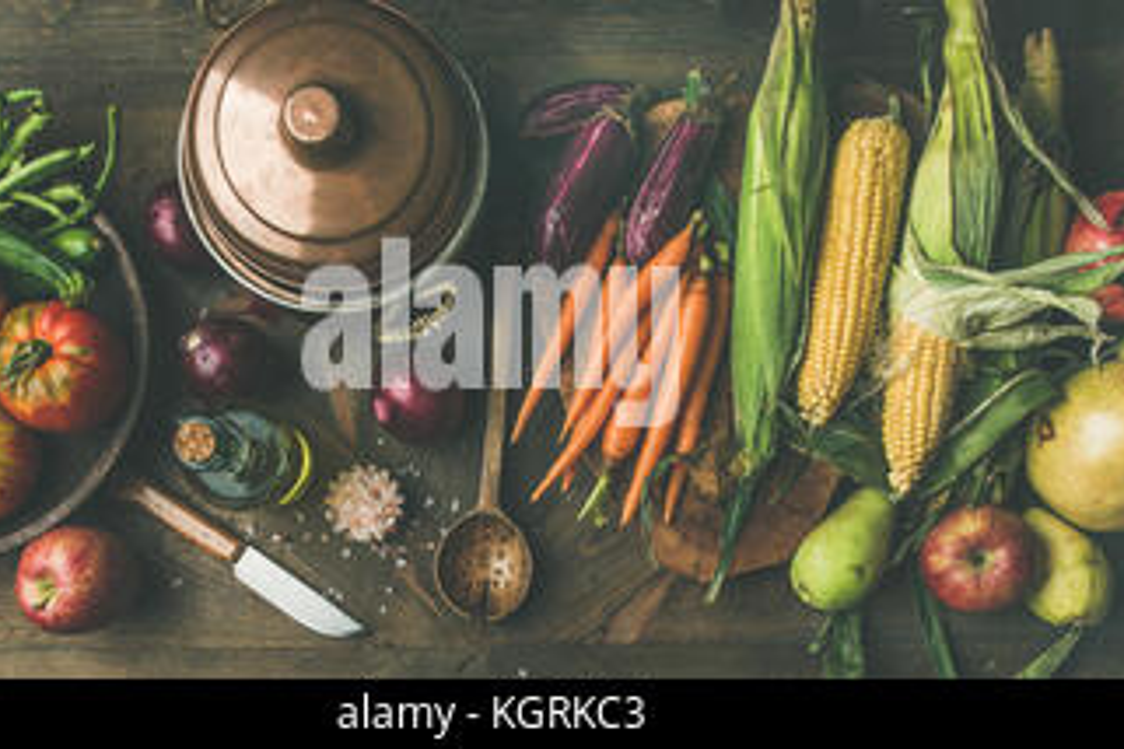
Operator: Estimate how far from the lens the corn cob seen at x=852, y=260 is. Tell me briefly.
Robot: Roughly 30.5 inches from the viewpoint.
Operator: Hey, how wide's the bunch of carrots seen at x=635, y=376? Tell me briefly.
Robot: Around 4.3 inches, I'd say.
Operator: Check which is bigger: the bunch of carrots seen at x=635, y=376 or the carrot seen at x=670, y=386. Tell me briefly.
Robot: The bunch of carrots wins.
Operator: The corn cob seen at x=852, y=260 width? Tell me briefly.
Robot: It measures about 1.7 inches.
